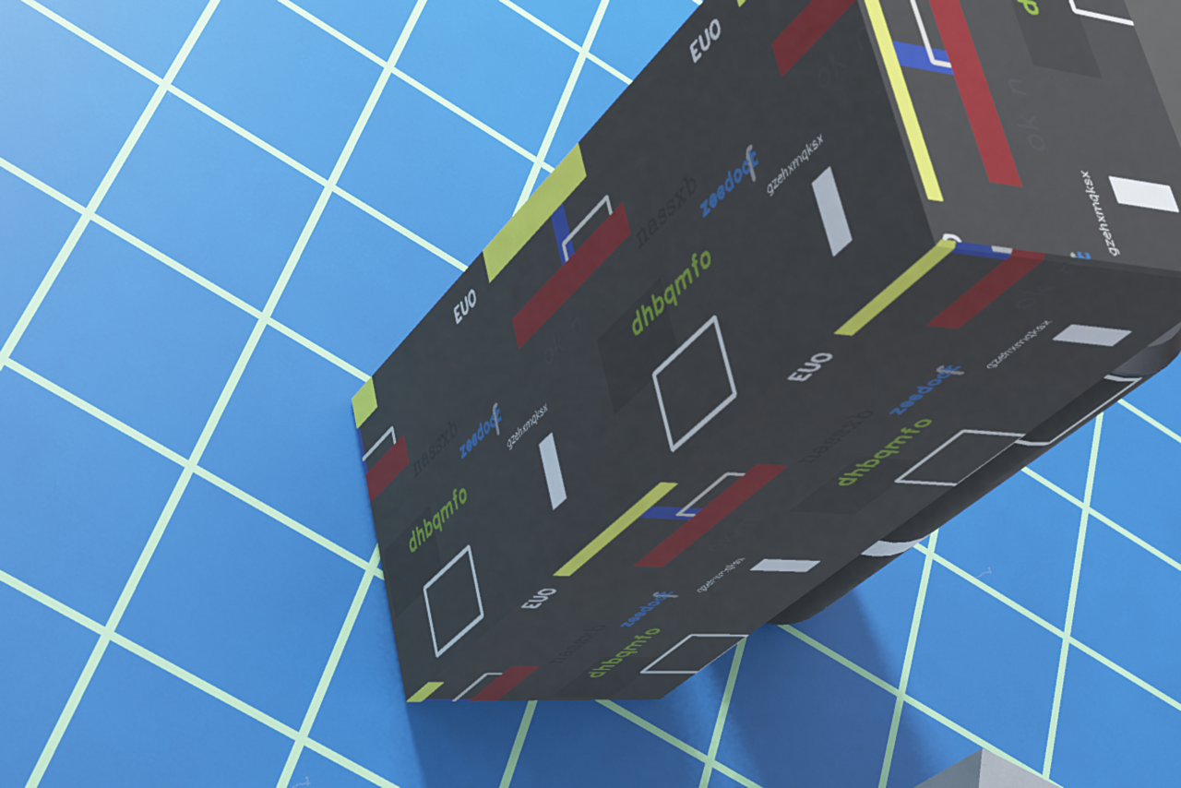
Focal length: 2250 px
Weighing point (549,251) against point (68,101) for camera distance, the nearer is point (549,251).
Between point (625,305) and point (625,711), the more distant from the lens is point (625,711).
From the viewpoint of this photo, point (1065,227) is 0.363 m away.
